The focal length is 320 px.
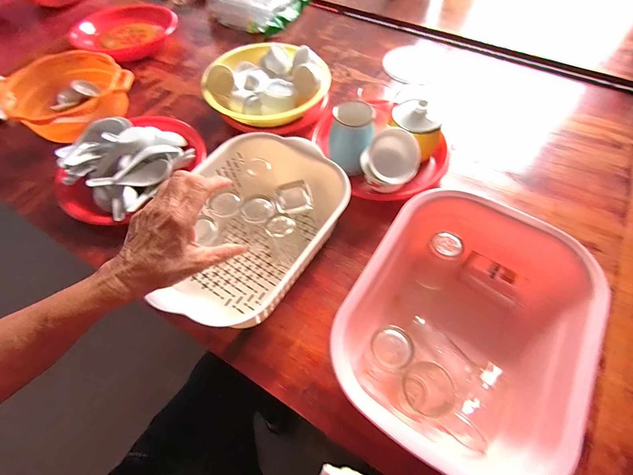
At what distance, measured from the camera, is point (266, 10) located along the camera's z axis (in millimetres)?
809

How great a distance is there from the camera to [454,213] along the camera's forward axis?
0.441 metres

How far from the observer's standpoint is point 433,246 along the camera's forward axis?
0.415m

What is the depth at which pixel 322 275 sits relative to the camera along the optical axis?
1.603 ft

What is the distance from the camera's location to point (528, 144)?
61.6cm

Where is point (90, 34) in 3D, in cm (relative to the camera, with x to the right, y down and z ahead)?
(-60.6, -54.4, 84.9)

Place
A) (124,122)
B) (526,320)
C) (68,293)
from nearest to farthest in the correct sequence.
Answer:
(68,293) < (526,320) < (124,122)

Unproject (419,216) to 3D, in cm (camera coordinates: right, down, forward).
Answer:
(13.9, -2.8, 42.7)

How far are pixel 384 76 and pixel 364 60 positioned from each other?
8.2cm

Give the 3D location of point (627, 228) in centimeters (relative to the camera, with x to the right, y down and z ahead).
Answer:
(50.7, -1.5, 51.4)

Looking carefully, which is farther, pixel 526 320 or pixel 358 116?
pixel 358 116

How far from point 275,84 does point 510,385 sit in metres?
0.630

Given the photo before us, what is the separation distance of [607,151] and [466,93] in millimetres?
297

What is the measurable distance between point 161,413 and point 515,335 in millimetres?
535

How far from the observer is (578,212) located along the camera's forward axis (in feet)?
1.735

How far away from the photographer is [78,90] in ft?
2.395

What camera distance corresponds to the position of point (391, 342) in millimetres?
356

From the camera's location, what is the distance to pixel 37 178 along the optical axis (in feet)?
1.991

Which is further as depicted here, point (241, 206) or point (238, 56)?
point (238, 56)

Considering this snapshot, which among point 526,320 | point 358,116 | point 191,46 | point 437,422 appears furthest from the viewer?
point 191,46

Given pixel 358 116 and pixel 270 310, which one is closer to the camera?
pixel 270 310

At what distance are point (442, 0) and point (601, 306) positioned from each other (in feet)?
3.611

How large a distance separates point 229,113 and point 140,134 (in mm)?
164
